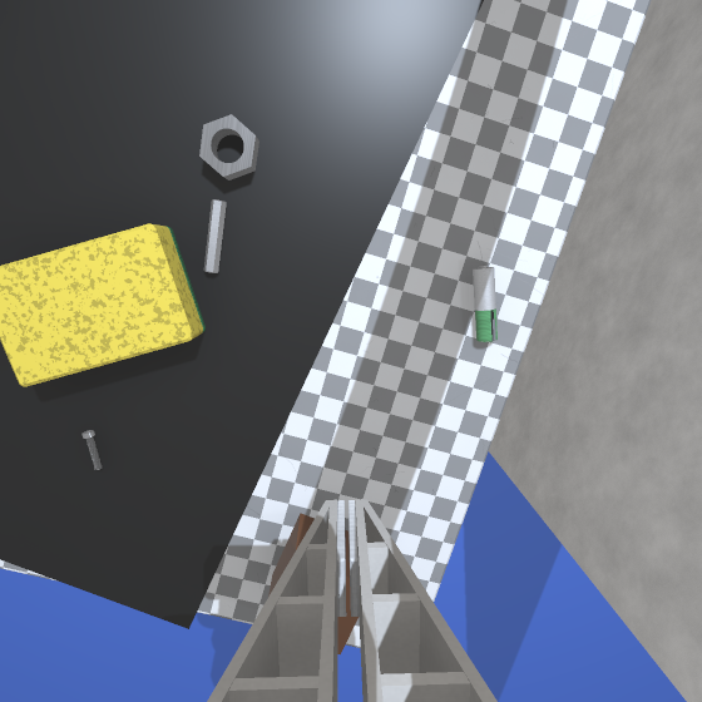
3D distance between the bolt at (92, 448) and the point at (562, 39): 41.7 centimeters
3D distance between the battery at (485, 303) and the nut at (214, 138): 20.4 centimeters
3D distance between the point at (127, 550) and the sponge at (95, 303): 19.3 centimeters
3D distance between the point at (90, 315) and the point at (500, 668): 159.3 centimeters
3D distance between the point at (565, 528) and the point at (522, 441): 22.0 centimeters
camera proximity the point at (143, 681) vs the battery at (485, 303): the battery at (485, 303)
